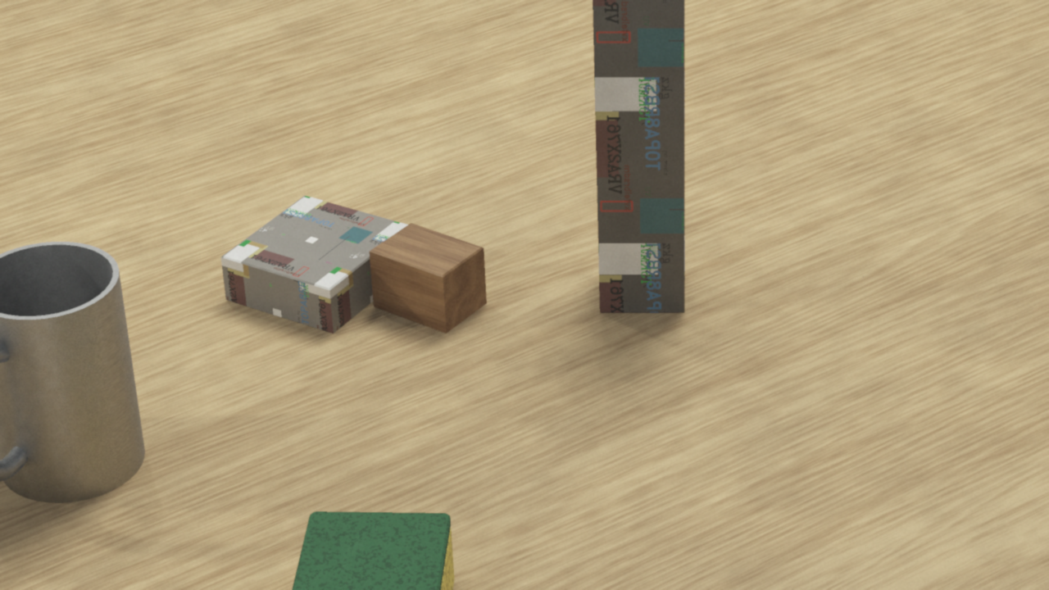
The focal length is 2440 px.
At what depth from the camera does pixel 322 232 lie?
1386mm

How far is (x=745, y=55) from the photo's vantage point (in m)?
1.63

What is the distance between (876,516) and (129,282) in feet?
1.53

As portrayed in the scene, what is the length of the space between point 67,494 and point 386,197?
0.34 metres

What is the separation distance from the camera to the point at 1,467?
3.928 ft

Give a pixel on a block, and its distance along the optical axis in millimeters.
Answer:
[428, 277], 1332 millimeters

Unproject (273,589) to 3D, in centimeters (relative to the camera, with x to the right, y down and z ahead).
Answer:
(-11.9, 14.0, 115.8)

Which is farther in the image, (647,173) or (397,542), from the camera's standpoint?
(647,173)

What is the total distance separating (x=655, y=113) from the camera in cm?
129.0

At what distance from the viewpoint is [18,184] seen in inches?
59.42

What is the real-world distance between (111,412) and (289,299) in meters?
0.17

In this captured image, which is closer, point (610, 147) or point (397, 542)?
point (397, 542)

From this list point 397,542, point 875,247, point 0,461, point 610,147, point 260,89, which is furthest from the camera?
point 260,89

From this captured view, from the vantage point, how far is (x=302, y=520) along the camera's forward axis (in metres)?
1.20

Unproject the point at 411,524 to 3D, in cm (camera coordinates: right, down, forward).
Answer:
(-5.2, 10.7, 113.3)

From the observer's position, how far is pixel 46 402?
119.2 centimetres

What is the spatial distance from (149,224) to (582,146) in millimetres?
273

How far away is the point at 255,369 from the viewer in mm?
1322
